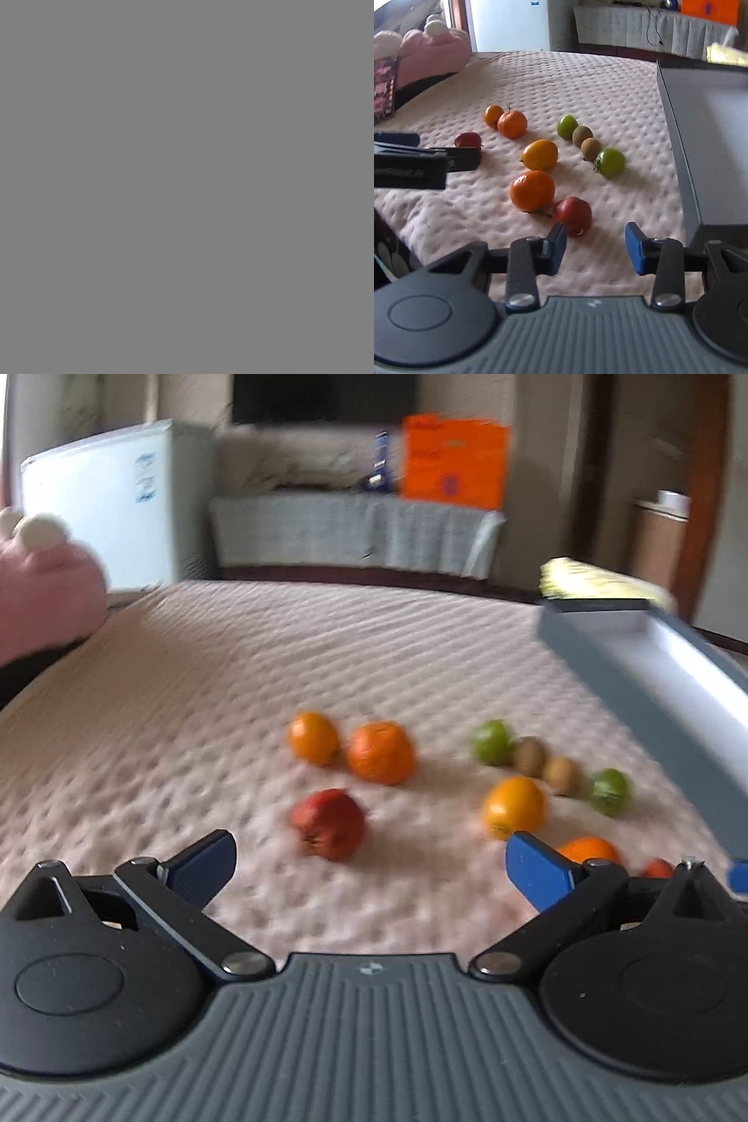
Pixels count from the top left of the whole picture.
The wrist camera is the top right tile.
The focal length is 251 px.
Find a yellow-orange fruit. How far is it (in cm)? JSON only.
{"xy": [540, 154], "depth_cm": 25.2}
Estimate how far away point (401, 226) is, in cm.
19.4
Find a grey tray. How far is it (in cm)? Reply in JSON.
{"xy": [690, 175], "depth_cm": 18.9}
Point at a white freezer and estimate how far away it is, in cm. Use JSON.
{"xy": [511, 7], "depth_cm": 163.2}
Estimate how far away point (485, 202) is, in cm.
22.9
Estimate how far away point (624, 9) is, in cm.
157.0
